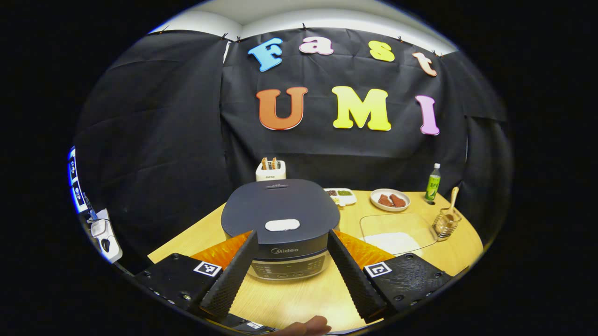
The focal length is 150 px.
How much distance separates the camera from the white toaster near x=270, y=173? roughly 54 centimetres
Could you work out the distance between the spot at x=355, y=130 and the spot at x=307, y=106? roughly 29 centimetres
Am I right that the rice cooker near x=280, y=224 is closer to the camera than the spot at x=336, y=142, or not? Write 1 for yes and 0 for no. 1
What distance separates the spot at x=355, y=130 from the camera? roughly 71 centimetres
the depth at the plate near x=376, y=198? roughly 58 centimetres
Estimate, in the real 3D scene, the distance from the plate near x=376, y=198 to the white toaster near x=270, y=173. roughly 46 centimetres
